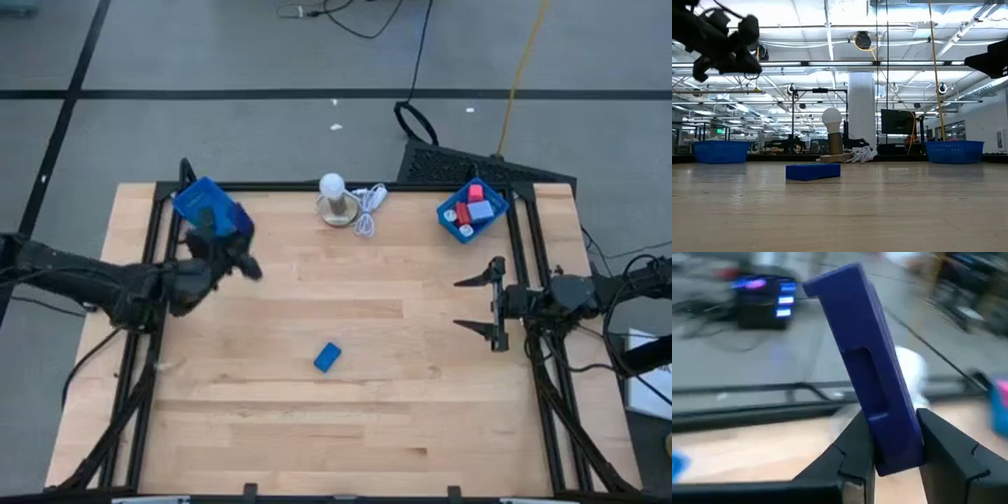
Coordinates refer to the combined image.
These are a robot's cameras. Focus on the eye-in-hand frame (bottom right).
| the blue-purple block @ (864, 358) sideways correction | 1.1 centimeters left |
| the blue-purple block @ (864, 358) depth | 8.2 centimeters |
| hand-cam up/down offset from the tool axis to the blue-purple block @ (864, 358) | 3.0 centimeters up |
